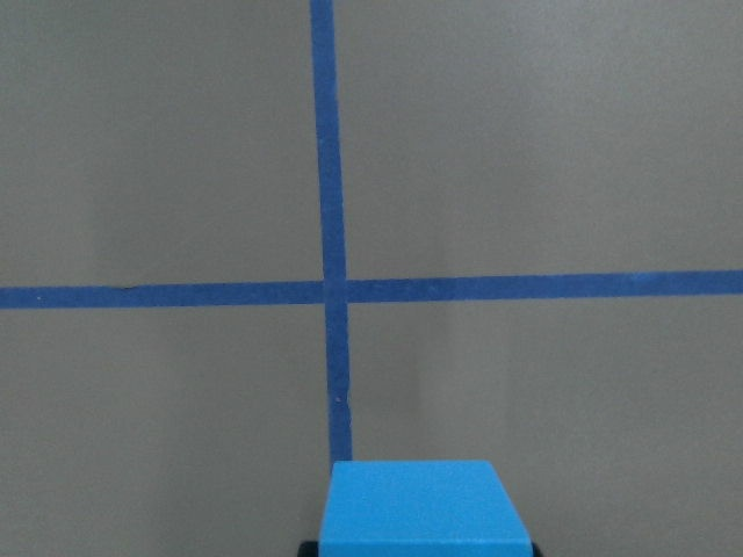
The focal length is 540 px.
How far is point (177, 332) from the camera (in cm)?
24.0
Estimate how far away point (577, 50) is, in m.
0.220
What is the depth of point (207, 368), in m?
0.239
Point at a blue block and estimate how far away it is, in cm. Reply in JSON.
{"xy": [430, 507], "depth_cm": 13.4}
